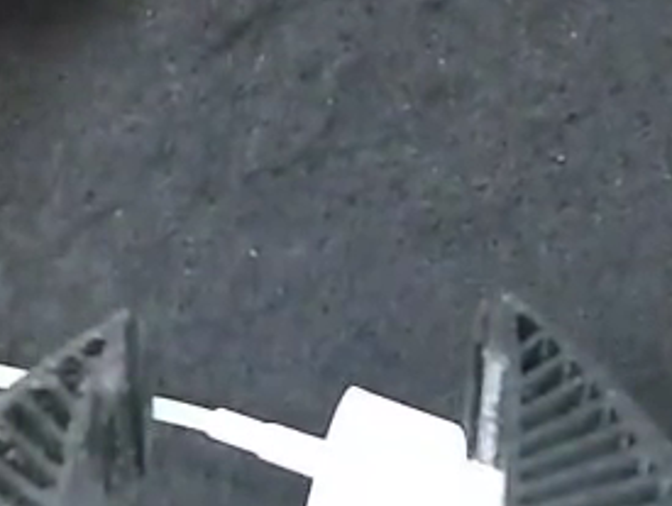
Prompt: So how far away from us is the point at (x=238, y=328) in this picture in millimeters?
Response: 172 millimeters

Prompt: Measure the straight-line distance from the point at (x=238, y=328) to the point at (x=174, y=426). Measure in millimeters.
Response: 18 millimeters

Prompt: The point at (x=436, y=306) or the point at (x=553, y=441), farther from camera?
Response: the point at (x=436, y=306)

Prompt: What's the depth to the point at (x=76, y=289) in millimeters?
Response: 171 millimeters

Prompt: What's the range from the camera to the point at (x=1, y=304) in millimeters?
Response: 169 millimeters

